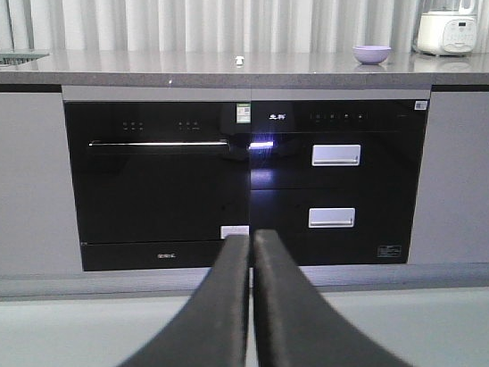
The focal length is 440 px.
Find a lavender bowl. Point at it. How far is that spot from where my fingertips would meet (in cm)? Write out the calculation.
Where the fingertips would meet: at (248, 261), depth ≈ 12.0 cm
Lavender bowl: at (371, 54), depth ≈ 153.0 cm
Forward = object depth - fingertip depth = 153.0 - 12.0 = 141.0 cm
Right of the fingertips ≈ 43.0 cm
Down from the fingertips ≈ -36.3 cm
Straight-line distance = √(forward² + right² + down²) = √(141.0² + 43.0² + (-36.3)²) = 151.8 cm
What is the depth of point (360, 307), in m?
1.561
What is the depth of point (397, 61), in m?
1.673
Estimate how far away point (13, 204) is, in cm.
148.2
